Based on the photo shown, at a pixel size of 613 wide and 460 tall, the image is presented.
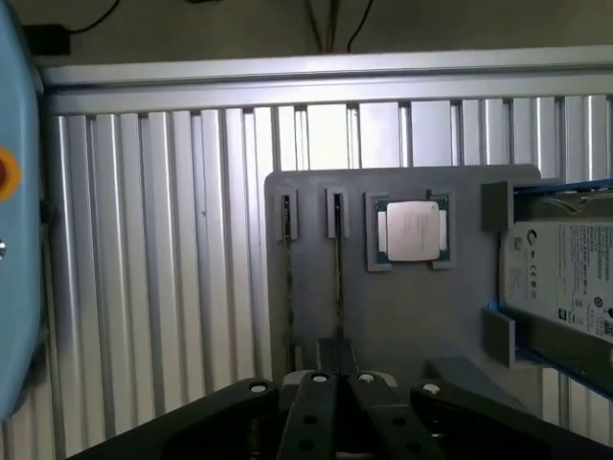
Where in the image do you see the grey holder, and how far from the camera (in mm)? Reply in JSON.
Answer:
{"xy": [402, 317], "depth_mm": 283}

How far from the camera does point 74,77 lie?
284 mm

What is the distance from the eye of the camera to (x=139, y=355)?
0.292 meters

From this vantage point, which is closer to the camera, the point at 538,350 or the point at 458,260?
the point at 538,350

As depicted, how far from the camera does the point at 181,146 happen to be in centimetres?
28.9

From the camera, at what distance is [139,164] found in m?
0.289

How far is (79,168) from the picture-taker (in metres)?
0.287

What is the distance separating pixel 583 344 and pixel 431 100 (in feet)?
0.630

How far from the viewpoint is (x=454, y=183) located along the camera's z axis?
280 millimetres

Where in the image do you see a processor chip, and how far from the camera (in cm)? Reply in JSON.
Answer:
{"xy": [415, 231], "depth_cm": 26.8}

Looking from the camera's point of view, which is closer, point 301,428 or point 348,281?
point 301,428

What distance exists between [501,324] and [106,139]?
318 mm

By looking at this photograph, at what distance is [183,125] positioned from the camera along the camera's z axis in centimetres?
28.8

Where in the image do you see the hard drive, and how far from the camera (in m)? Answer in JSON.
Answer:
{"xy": [564, 278], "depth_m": 0.209}

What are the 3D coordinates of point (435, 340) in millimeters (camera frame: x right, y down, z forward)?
(98, 80, 284)

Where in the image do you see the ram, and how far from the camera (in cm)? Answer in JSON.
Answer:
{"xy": [339, 274], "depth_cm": 27.0}

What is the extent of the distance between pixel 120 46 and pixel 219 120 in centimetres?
110.4

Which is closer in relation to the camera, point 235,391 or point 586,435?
point 235,391

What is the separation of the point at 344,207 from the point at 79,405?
0.257 metres

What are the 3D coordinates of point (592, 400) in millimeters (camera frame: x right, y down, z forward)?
(228, 132, 296)

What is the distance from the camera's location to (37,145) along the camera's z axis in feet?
0.820
